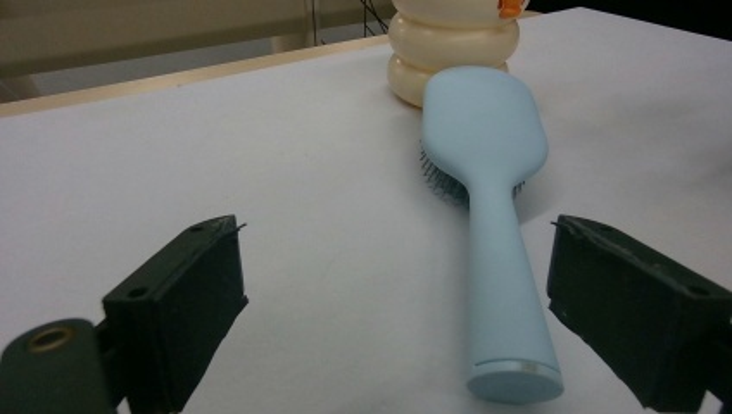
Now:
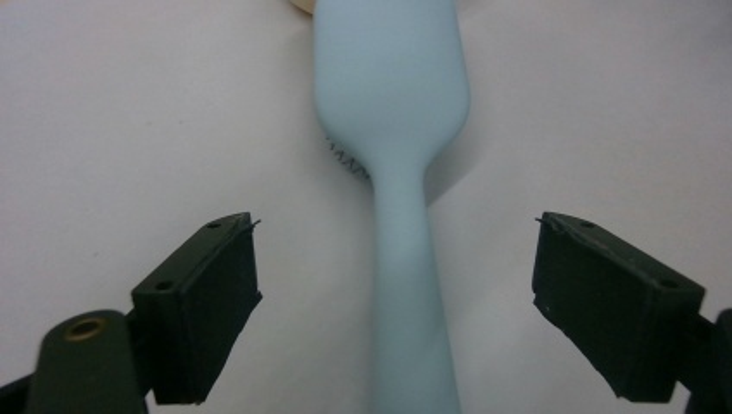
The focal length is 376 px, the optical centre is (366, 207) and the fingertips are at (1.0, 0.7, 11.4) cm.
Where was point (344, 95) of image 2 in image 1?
[449, 132]
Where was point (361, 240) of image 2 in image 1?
[451, 248]
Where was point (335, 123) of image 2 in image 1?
[439, 149]
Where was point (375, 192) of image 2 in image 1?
[470, 199]
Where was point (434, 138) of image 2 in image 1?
[519, 166]
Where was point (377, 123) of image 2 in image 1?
[475, 151]
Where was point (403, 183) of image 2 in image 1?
[498, 192]
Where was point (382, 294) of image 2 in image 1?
[477, 276]
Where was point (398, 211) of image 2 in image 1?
[494, 210]
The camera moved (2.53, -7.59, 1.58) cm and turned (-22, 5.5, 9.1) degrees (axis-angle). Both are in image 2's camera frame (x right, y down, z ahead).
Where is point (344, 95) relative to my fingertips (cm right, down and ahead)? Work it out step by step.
Same point in image 1: (449, 132)
Lens distortion: small
With the camera's turn undone = (449, 132) rotated by (22, -5.5, -9.1) degrees = (395, -49)
Shift in y = -49 - 95 = -144 px
Pixels from centre = -49 - 207 = -256 px
Depth = (focal length × move down - pixels from centre × move ahead) / shift = (376 × (-7.59) - (-256) × 1.58) / (-144) = (-2853.84 - (-404.48)) / (-144) = -2449.36 / (-144) = 17.0 cm
Right of the camera = (x - centre x) × depth / focal length = (344 - 366) × 17.0 / 376 = -1.0 cm
Down from the camera = (y - centre y) × depth / focal length = (95 - 207) × 17.0 / 376 = -5.1 cm
From the fingertips = (right, down, depth) - fingertips = (-1.0, -5.1, 17.0) - (1.0, 0.7, 11.4) = (-2.0, -5.8, 5.6) cm
Between the fingers? no
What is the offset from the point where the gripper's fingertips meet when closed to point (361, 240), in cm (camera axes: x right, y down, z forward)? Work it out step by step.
Same point in image 1: (451, 248)
Lens distortion: small
With the camera's turn undone = (451, 248) rotated by (22, -5.5, -9.1) degrees = (410, 90)
Shift in y = 90 - 240 = -150 px
Pixels from centre = 90 - 207 = -117 px
Depth = (focal length × move down - pixels from centre × move ahead) / shift = (376 × (-7.59) - (-117) × 1.58) / (-150) = (-2853.84 - (-184.86)) / (-150) = -2668.98 / (-150) = 17.8 cm
Right of the camera = (x - centre x) × depth / focal length = (361 - 366) × 17.8 / 376 = -0.2 cm
Down from the camera = (y - centre y) × depth / focal length = (240 - 207) × 17.8 / 376 = 1.6 cm
From the fingertips = (right, down, depth) - fingertips = (-0.2, 1.6, 17.8) - (1.0, 0.7, 11.4) = (-1.2, 0.9, 6.4) cm
Between the fingers? no
